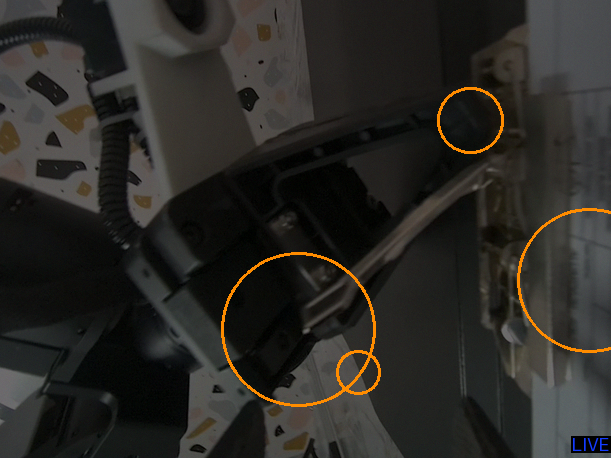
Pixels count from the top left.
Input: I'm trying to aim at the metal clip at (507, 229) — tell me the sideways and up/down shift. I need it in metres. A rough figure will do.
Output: Right 0.04 meters / up 0.03 meters
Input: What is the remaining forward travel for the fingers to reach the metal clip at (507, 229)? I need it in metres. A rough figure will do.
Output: About 0.03 meters
